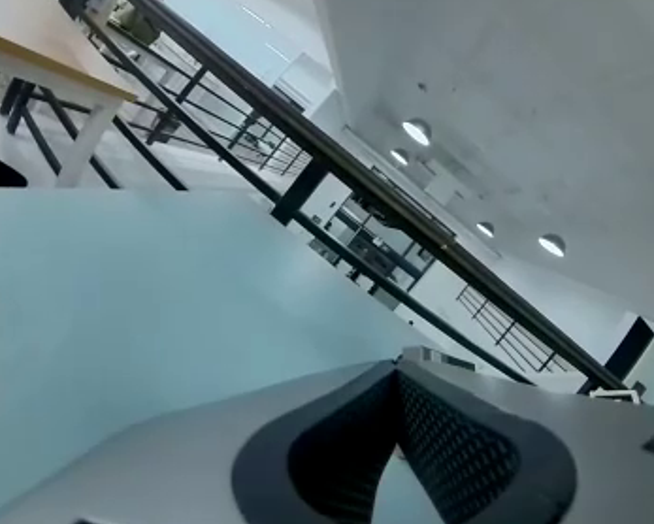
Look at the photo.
Operator: Which is farther from the spot the photo was taken from, the spot at (247, 44) or the spot at (641, 76)?
Robot: The spot at (247, 44)
Operator: Find the depth of the spot at (619, 278).
Robot: 10.0 ft
Operator: Quick one: how much further out is the spot at (643, 240) than the spot at (138, 259)?
Robot: 6.5 ft
